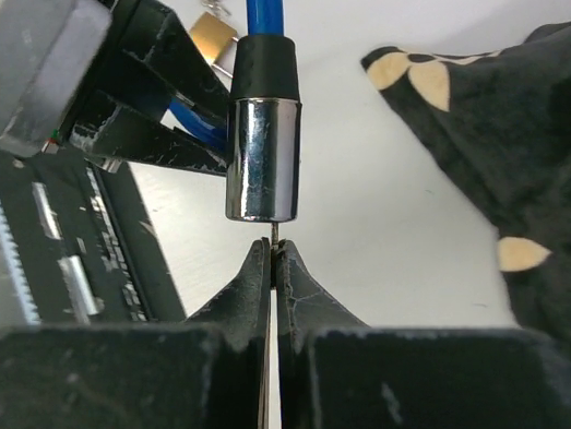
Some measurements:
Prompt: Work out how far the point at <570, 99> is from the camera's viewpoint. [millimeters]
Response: 340 millimeters

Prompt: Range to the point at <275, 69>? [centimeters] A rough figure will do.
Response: 13 centimeters

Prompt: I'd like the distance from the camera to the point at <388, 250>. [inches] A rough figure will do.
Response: 19 inches

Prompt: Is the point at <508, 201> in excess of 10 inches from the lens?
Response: Yes

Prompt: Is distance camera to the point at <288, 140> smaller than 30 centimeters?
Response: Yes

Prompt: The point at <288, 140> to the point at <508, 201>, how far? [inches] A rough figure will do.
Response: 14 inches

